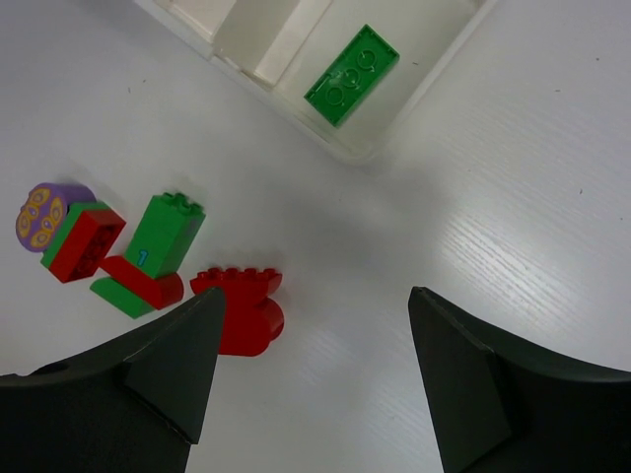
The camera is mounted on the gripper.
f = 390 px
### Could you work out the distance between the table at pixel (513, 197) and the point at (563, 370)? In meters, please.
About 0.22 meters

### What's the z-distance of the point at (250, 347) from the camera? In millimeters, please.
About 284 millimeters

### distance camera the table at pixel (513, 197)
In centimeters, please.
About 26 centimeters

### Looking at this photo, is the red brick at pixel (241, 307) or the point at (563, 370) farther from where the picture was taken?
The red brick at pixel (241, 307)

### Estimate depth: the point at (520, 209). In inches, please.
About 10 inches

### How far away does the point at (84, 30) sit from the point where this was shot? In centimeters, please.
About 32 centimeters

